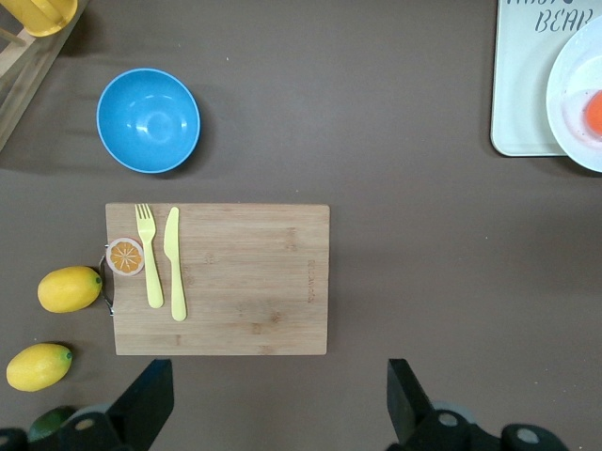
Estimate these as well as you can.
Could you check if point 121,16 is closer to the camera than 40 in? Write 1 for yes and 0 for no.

1

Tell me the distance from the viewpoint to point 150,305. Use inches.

21.9

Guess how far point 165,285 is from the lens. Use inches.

21.7

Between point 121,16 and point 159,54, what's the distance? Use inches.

2.8

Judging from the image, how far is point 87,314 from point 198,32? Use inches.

18.1

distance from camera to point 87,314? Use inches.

22.4

